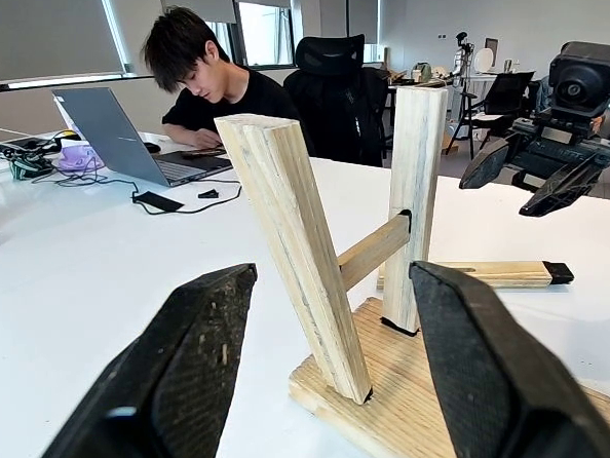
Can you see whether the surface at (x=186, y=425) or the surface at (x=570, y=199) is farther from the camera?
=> the surface at (x=570, y=199)
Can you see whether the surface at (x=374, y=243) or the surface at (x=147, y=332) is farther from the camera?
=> the surface at (x=374, y=243)
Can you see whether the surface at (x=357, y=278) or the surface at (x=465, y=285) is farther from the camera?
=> the surface at (x=357, y=278)
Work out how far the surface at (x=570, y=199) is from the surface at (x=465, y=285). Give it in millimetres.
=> about 204mm
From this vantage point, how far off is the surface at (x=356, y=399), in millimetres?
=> about 231mm
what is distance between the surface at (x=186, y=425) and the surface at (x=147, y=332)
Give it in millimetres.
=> about 19mm
